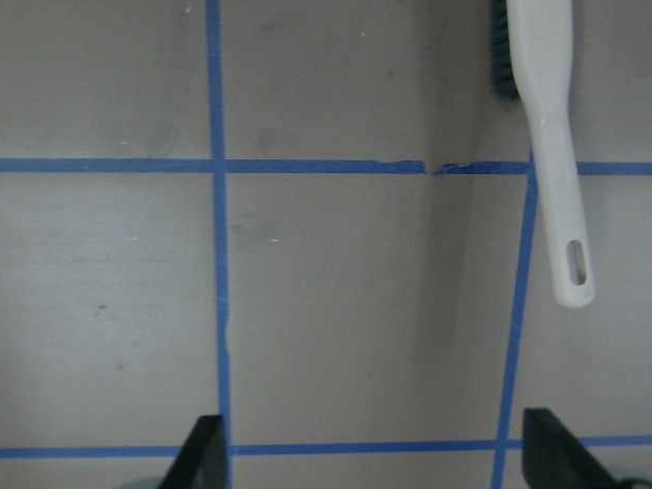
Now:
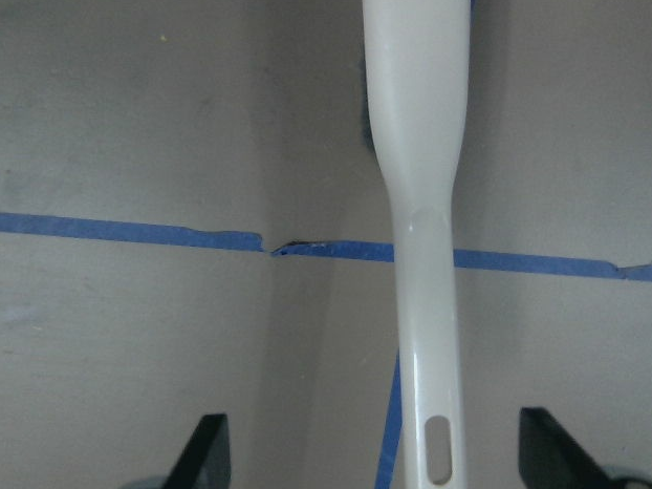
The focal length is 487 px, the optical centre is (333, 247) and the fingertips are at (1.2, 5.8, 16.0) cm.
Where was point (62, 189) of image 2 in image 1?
[295, 140]
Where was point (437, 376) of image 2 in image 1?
[570, 217]
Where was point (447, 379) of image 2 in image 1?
[576, 219]
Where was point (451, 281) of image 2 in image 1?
[573, 159]
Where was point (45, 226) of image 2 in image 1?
[283, 166]
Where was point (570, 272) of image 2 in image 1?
[639, 172]
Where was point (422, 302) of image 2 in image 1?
[555, 173]
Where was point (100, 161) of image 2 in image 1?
[320, 119]
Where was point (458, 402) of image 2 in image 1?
[585, 234]
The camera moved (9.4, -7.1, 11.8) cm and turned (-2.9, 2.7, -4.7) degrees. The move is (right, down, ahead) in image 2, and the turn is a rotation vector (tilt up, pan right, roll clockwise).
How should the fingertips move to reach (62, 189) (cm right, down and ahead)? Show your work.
In image 1: (295, 140)
Lens distortion: small
Without the rotation = (295, 140) rotated by (2.9, -2.7, 4.7) degrees = (281, 110)
Shift in x = 281 - 62 = 219 px
Pixels from centre = 281 - 333 = -52 px
Depth = (focal length · move right - pixels from centre · move ahead) / shift = (487 · 9.4 - (-52) · 11.8) / 219 = (4577.8 - (-613.6)) / 219 = 5191.4 / 219 = 23.7 cm
Right of the camera = (x - centre x) · depth / focal length = (62 - 333) · 23.7 / 487 = -13.2 cm
Down from the camera = (y - centre y) · depth / focal length = (189 - 247) · 23.7 / 487 = -2.8 cm
Offset = (right, down, depth) - fingertips = (-13.2, -2.8, 23.7) - (1.2, 5.8, 16.0) = (-14.4, -8.6, 7.7) cm
If I closed now, would that point be between the fingertips? no
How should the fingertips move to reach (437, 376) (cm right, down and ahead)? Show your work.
In image 1: (570, 217)
Lens distortion: small
Without the rotation = (570, 217) rotated by (2.9, -2.7, 4.7) degrees = (546, 211)
Shift in y = 211 - 376 = -165 px
Pixels from centre = 211 - 247 = -36 px
Depth = (focal length · move down - pixels from centre · move ahead) / shift = (487 · (-7.1) - (-36) · 11.8) / (-165) = (-3457.7 - (-424.8)) / (-165) = -3032.9 / (-165) = 18.4 cm
Right of the camera = (x - centre x) · depth / focal length = (437 - 333) · 18.4 / 487 = 3.9 cm
Down from the camera = (y - centre y) · depth / focal length = (376 - 247) · 18.4 / 487 = 4.9 cm
Offset = (right, down, depth) - fingertips = (3.9, 4.9, 18.4) - (1.2, 5.8, 16.0) = (2.7, -0.9, 2.4) cm
If I closed now, would that point be between the fingertips? no
